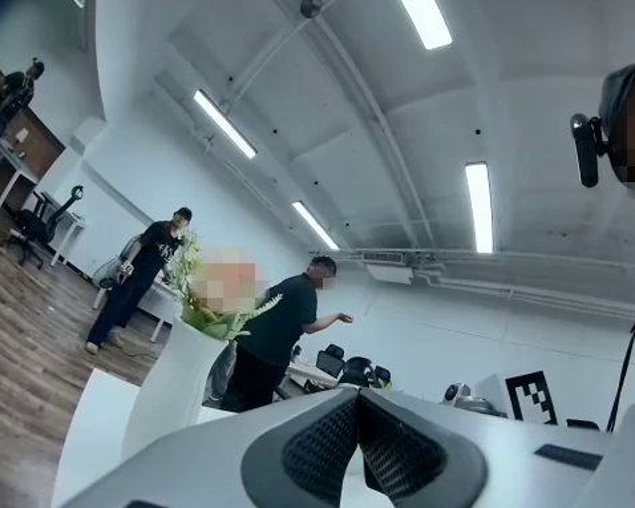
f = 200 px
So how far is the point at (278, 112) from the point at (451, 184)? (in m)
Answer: Approximately 2.760m.
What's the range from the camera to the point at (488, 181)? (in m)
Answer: About 1.403m from the camera.
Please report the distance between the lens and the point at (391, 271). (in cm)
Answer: Roughly 362.6cm.
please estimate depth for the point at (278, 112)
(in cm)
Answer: 290.5cm from the camera.
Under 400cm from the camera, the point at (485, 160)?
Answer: Yep
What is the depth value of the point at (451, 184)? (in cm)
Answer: 240.3cm from the camera.
